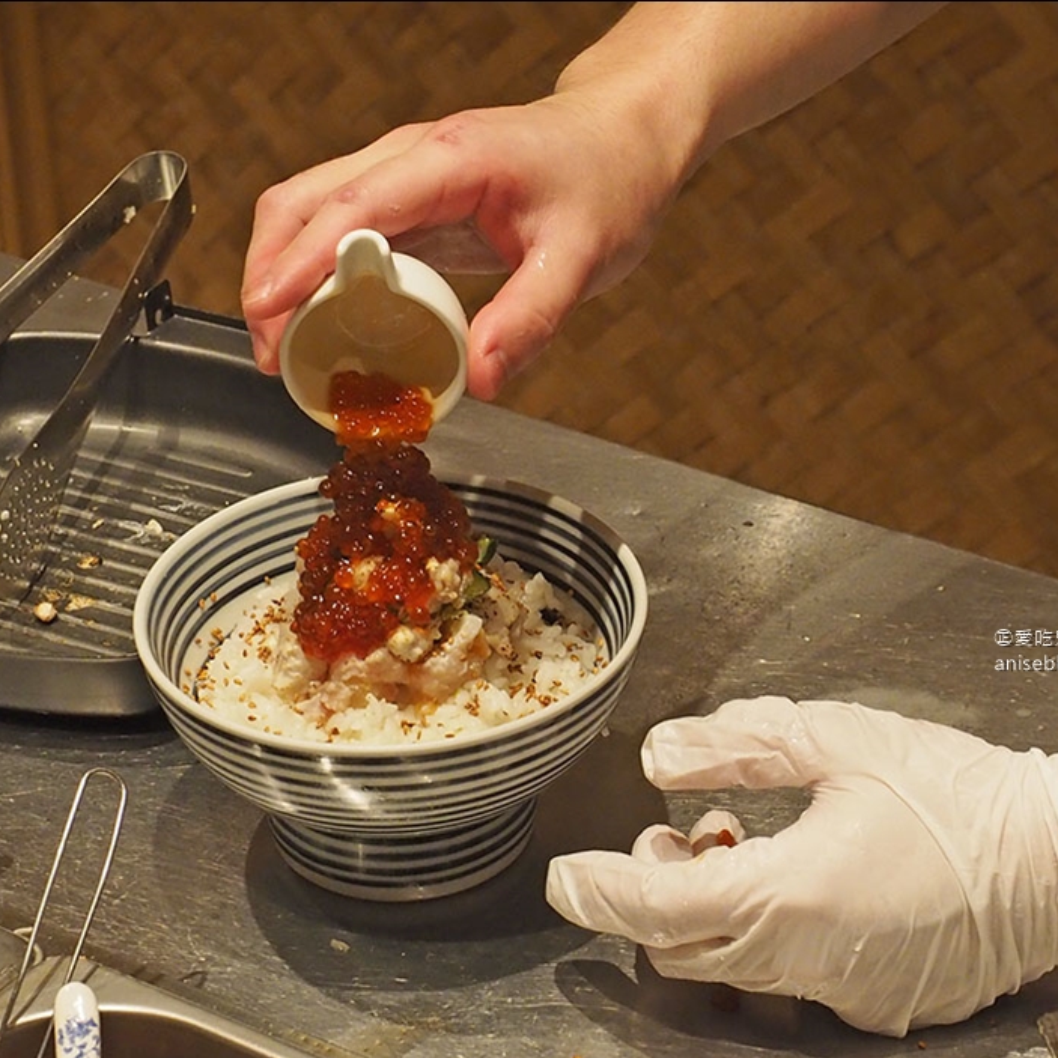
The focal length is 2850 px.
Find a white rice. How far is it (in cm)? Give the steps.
Pixel: (396, 691)
Edges: (196, 691), (605, 647)
Size in pixels = √((605 − 196)² + (691 − 647)²) = 411 px
True size ≈ 13.7 cm
Depth = focal length × true size / size in pixels = 2850 × 13.7 / 411 = 95.0 cm
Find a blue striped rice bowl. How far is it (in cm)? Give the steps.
Pixel: (411, 781)
Edges: (148, 676), (610, 712)
Size in pixels = √((610 − 148)² + (712 − 676)²) = 463 px
True size ≈ 15.3 cm
Depth = focal length × true size / size in pixels = 2850 × 15.3 / 463 = 94.2 cm
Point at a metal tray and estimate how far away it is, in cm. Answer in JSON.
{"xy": [101, 536], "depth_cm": 111.5}
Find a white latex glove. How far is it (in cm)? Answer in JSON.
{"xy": [864, 864], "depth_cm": 85.1}
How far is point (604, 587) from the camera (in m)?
0.983
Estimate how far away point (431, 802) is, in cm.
90.9
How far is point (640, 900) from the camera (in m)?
0.881
